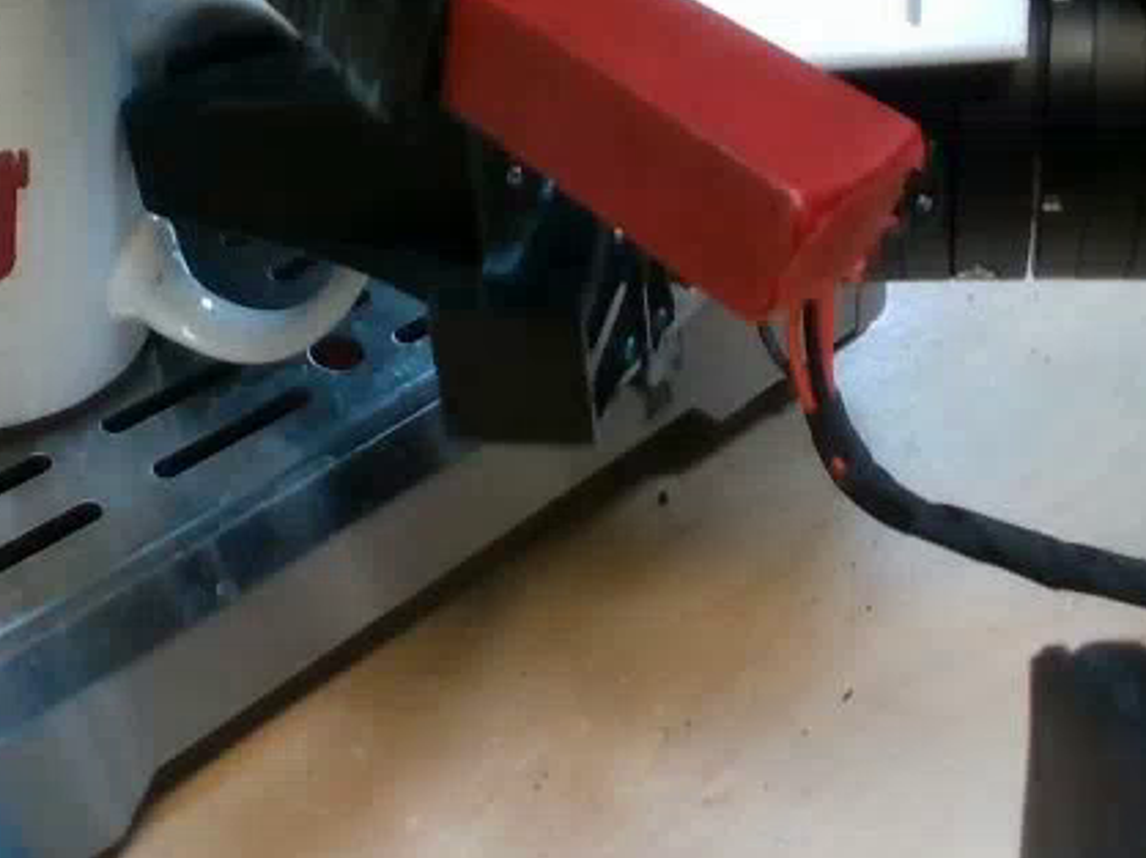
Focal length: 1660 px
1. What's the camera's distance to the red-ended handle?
~15.0 cm
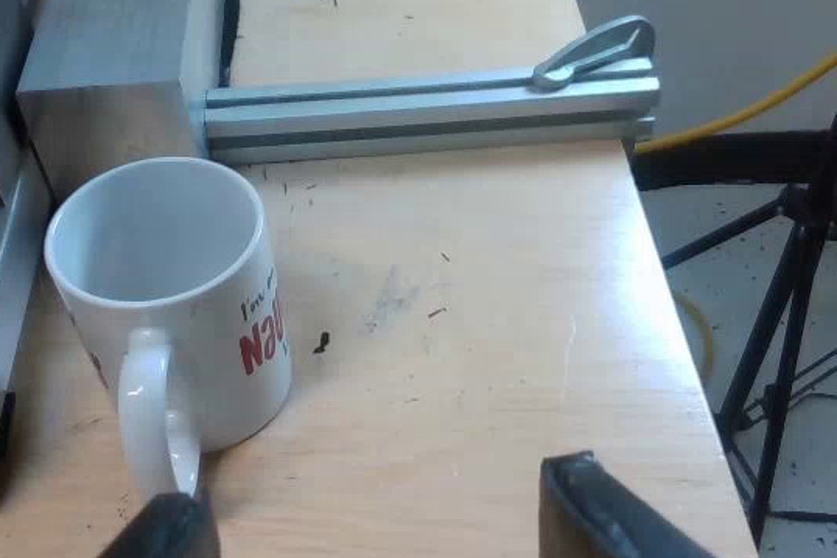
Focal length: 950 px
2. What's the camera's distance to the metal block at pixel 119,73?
~44.5 cm
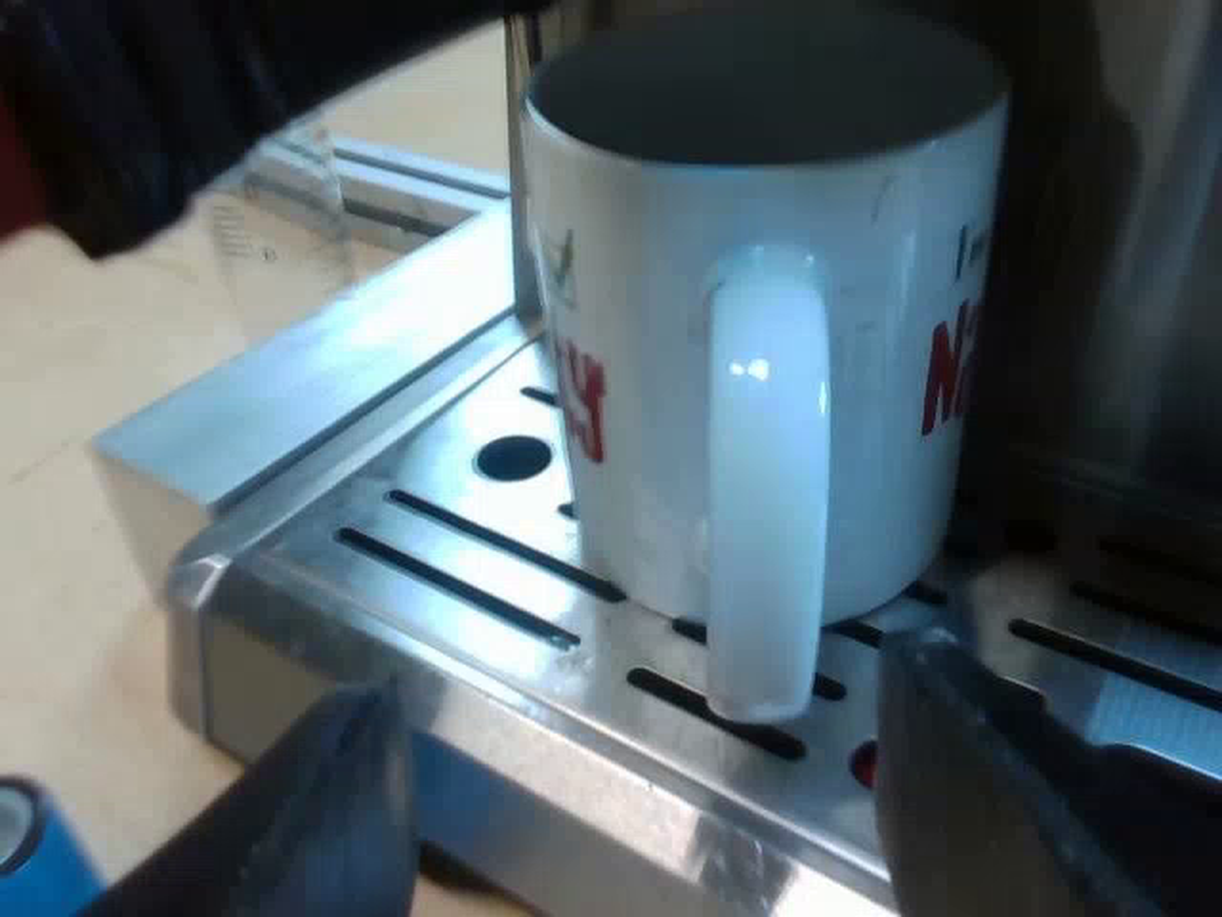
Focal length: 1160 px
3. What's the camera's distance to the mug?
~16.4 cm
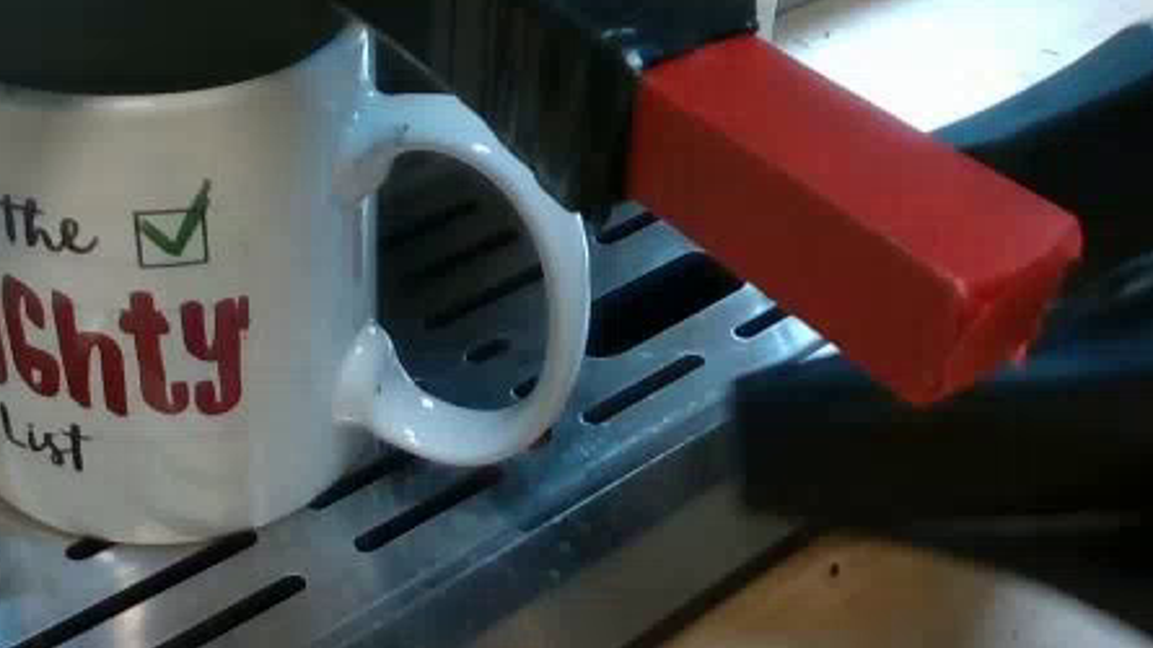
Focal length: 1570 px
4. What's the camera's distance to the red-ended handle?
~15.0 cm
